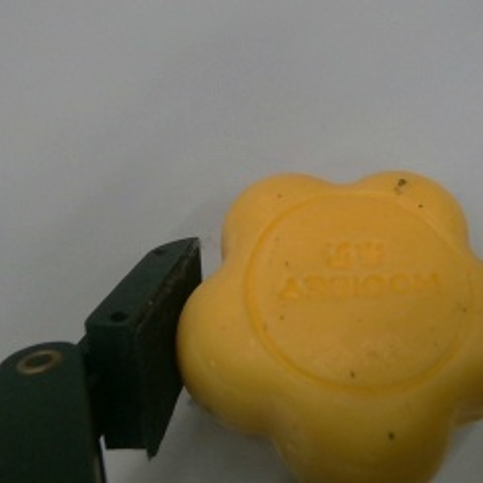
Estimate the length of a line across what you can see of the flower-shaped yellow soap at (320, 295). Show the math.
Physical span ≈ 5.0 cm
Endpoints: (232, 210), (457, 426)
Span in pixels = √((457 - 232)² + (426 - 210)²) = 312 px
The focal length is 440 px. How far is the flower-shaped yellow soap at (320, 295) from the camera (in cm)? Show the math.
Distance = focal length × physical span / span in pixels = 440 × 5.0 / 312 = 7.1 cm
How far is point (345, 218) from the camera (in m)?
0.073
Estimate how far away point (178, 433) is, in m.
0.104
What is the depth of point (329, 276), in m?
0.069
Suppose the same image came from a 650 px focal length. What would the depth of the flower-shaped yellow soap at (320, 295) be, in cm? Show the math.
Distance = focal length × physical span / span in pixels = 650 × 5.0 / 312 = 10.4 cm
